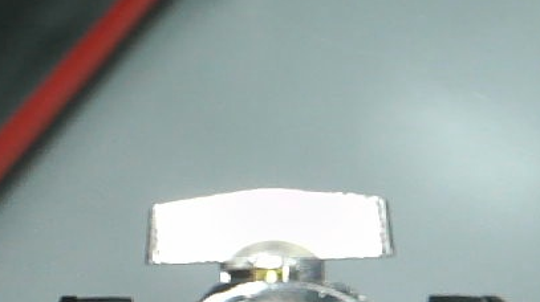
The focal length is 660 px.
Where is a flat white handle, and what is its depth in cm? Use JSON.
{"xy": [268, 225], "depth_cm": 20.7}
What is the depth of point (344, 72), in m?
1.415
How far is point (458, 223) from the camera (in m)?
1.263
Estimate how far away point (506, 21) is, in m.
1.472
